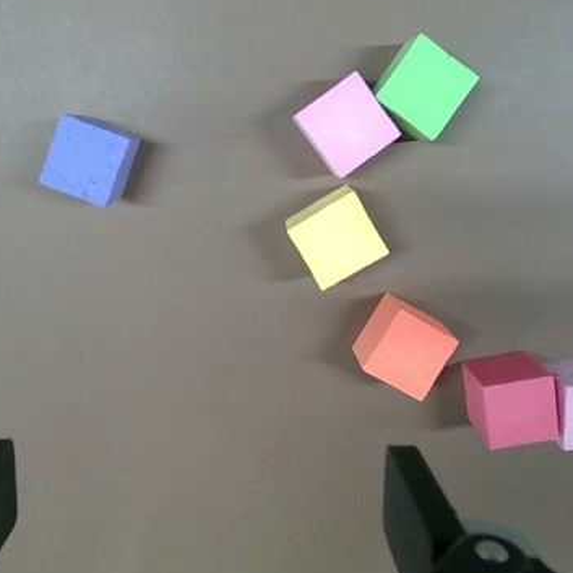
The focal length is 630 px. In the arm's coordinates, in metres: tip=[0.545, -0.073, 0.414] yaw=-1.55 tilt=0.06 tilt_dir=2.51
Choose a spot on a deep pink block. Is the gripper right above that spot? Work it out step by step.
Deep pink block: pixel (512, 395)
Spot straight below the gripper: (247, 244)
Gap right in the image ~ 0.226 m
Gap up in the image ~ -0.126 m
Image right, in the arm's axes = (cos(yaw), sin(yaw)) = (cos(-1.55), sin(-1.55)) = (0.021, -1.000)
Image up, in the arm's axes = (-sin(yaw), cos(yaw)) = (1.000, 0.021)
Move = gap right * image right + gap up * image up = 0.226 * (0.021, -1.000) + (-0.126) * (1.000, 0.021) = (-0.121, -0.229) m
Target = tip + move = (0.545, -0.073) + (-0.121, -0.229) = (0.424, -0.302) m
Distance to move = sqrt((-0.121)**2 + (-0.229)**2) = 0.259 m
Lined up (within 0.02 m)? 0.259 >= 0.02, so no
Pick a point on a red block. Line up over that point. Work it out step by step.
Red block: pixel (403, 346)
Spot straight below the gripper: (247, 244)
Gap right in the image ~ 0.132 m
Gap up in the image ~ -0.081 m
Image right, in the arm's axes = (cos(yaw), sin(yaw)) = (cos(-1.55), sin(-1.55)) = (0.021, -1.000)
Image up, in the arm's axes = (-sin(yaw), cos(yaw)) = (1.000, 0.021)
Move = gap right * image right + gap up * image up = 0.132 * (0.021, -1.000) + (-0.081) * (1.000, 0.021) = (-0.078, -0.134) m
Target = tip + move = (0.545, -0.073) + (-0.078, -0.134) = (0.467, -0.207) m
Distance to move = sqrt((-0.078)**2 + (-0.134)**2) = 0.155 m
Lined up to begin with (within 0.02 m)? 0.155 >= 0.02, so no
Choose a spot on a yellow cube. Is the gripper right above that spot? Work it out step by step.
Yellow cube: pixel (335, 234)
Spot straight below the gripper: (247, 244)
Gap right in the image ~ 0.074 m
Gap up in the image ~ 0.016 m
Image right, in the arm's axes = (cos(yaw), sin(yaw)) = (cos(-1.55), sin(-1.55)) = (0.021, -1.000)
Image up, in the arm's axes = (-sin(yaw), cos(yaw)) = (1.000, 0.021)
Move = gap right * image right + gap up * image up = 0.074 * (0.021, -1.000) + 0.016 * (1.000, 0.021) = (0.018, -0.074) m
Target = tip + move = (0.545, -0.073) + (0.018, -0.074) = (0.563, -0.147) m
Distance to move = sqrt(0.018**2 + (-0.074)**2) = 0.076 m
Lined up (within 0.02 m)? 0.076 >= 0.02, so no
